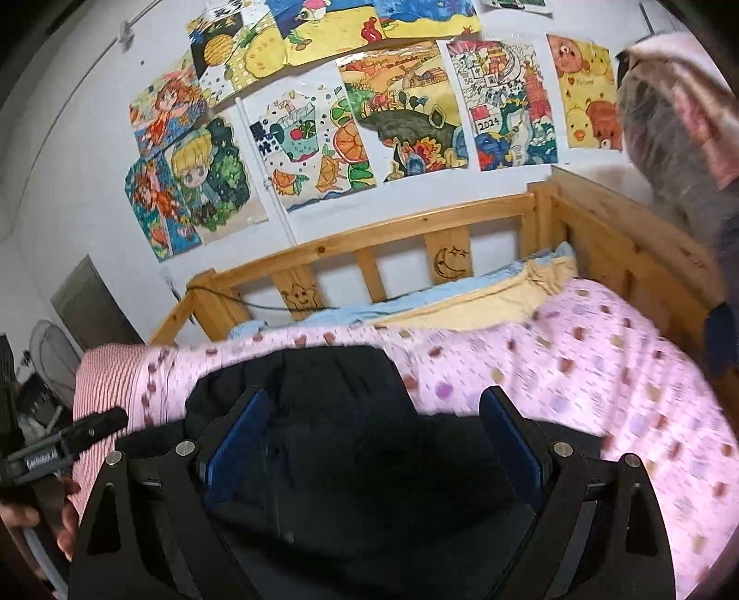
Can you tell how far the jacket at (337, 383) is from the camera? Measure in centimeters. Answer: Roughly 27.3 cm.
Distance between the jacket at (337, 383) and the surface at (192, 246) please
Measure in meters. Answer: Somewhere around 0.748 m.
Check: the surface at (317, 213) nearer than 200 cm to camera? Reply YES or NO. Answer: YES
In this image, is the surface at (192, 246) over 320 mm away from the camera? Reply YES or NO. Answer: YES
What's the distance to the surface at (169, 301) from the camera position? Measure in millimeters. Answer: Estimated at 814 mm.
